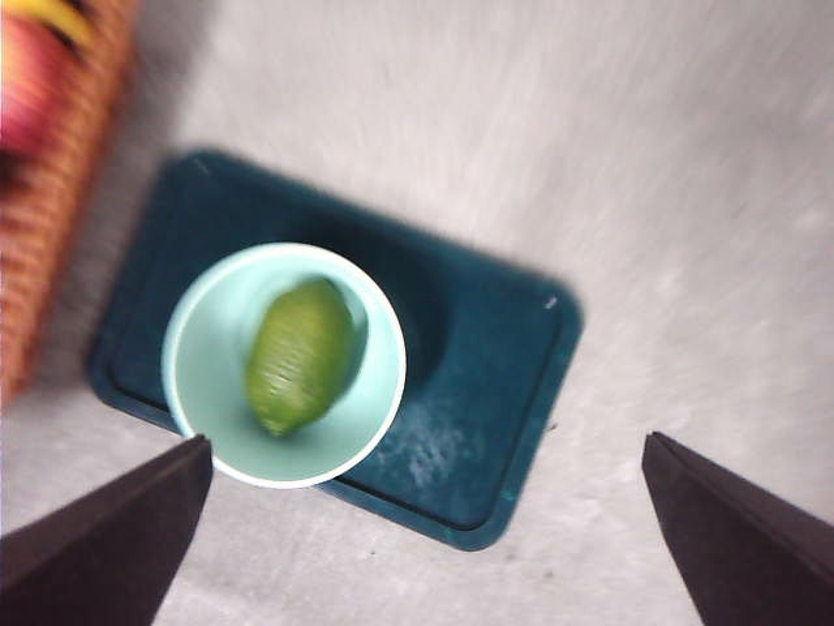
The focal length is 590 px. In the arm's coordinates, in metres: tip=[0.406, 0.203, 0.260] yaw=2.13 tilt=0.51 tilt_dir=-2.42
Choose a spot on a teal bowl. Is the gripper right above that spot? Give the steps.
Teal bowl: at (215, 320)
Spot straight below the gripper: (459, 411)
Offset right in the image ≈ -0.125 m
Offset up in the image ≈ 0.047 m
Image right, in the arm's axes = (cos(yaw), sin(yaw)) = (cos(2.13), sin(2.13)) = (-0.531, 0.848)
Image up, in the arm's axes = (-sin(yaw), cos(yaw)) = (-0.848, -0.531)
Move = offset right × image right + offset up × image up = -0.125 × (-0.531, 0.848) + 0.047 × (-0.848, -0.531) = (0.027, -0.131) m
Goal = tip + move = (0.406, 0.203) + (0.027, -0.131) = (0.433, 0.072) m
Distance to move = √(0.027² + (-0.131)²) = 0.134 m
Lined up (within 0.02 m)? 0.134 ≥ 0.02, so no
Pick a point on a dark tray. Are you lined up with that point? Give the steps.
Dark tray: at (490, 329)
Spot straight below the gripper: (459, 411)
Offset right in the image ≈ 0.017 m
Offset up in the image ≈ 0.048 m
Image right, in the arm's axes = (cos(yaw), sin(yaw)) = (cos(2.13), sin(2.13)) = (-0.531, 0.848)
Image up, in the arm's axes = (-sin(yaw), cos(yaw)) = (-0.848, -0.531)
Move = offset right × image right + offset up × image up = 0.017 × (-0.531, 0.848) + 0.048 × (-0.848, -0.531) = (-0.050, -0.011) m
Goal = tip + move = (0.406, 0.203) + (-0.050, -0.011) = (0.356, 0.192) m
Distance to move = √((-0.050)² + (-0.011)²) = 0.051 m
Lined up (within 0.02 m)? 0.051 ≥ 0.02, so no
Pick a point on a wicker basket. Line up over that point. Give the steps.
Wicker basket: at (44, 189)
Spot straight below the gripper: (459, 411)
Offset right in the image ≈ -0.205 m
Offset up in the image ≈ 0.110 m
Image right, in the arm's axes = (cos(yaw), sin(yaw)) = (cos(2.13), sin(2.13)) = (-0.531, 0.848)
Image up, in the arm's axes = (-sin(yaw), cos(yaw)) = (-0.848, -0.531)
Move = offset right × image right + offset up × image up = -0.205 × (-0.531, 0.848) + 0.110 × (-0.848, -0.531) = (0.016, -0.232) m
Goal = tip + move = (0.406, 0.203) + (0.016, -0.232) = (0.422, -0.029) m
Distance to move = √(0.016² + (-0.232)²) = 0.233 m
Lined up before the move (within 0.02 m)? 0.233 ≥ 0.02, so no
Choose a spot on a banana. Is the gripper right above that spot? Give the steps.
Banana: at (65, 18)
Spot straight below the gripper: (459, 411)
Offset right in the image ≈ -0.210 m
Offset up in the image ≈ 0.207 m
Image right, in the arm's axes = (cos(yaw), sin(yaw)) = (cos(2.13), sin(2.13)) = (-0.531, 0.848)
Image up, in the arm's axes = (-sin(yaw), cos(yaw)) = (-0.848, -0.531)
Move = offset right × image right + offset up × image up = -0.210 × (-0.531, 0.848) + 0.207 × (-0.848, -0.531) = (-0.064, -0.288) m
Goal = tip + move = (0.406, 0.203) + (-0.064, -0.288) = (0.342, -0.085) m
Distance to move = √((-0.064)² + (-0.288)²) = 0.295 m
Lined up (within 0.02 m)? 0.295 ≥ 0.02, so no
